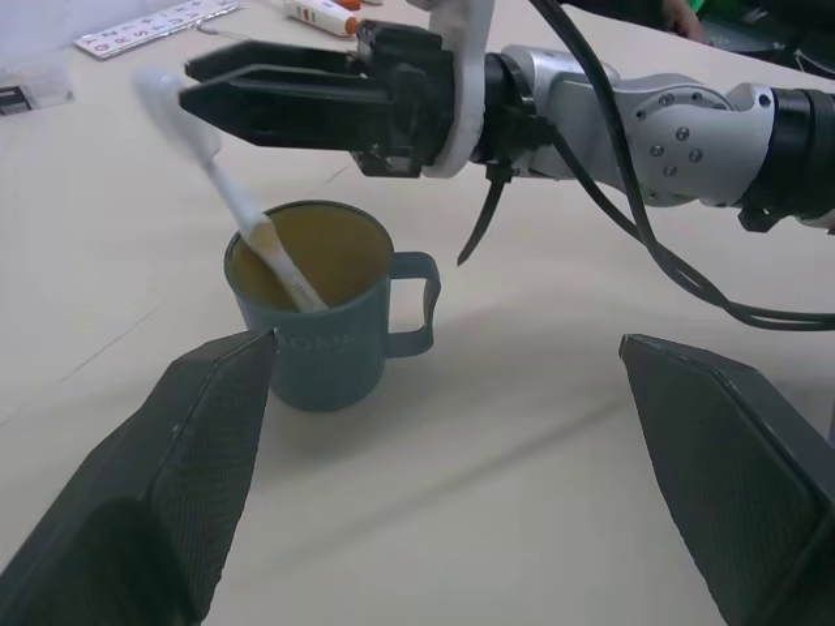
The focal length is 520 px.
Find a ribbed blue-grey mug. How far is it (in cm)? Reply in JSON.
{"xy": [332, 355], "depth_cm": 24.9}
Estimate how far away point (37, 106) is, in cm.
52.1
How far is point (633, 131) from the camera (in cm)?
22.5
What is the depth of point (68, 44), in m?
0.546
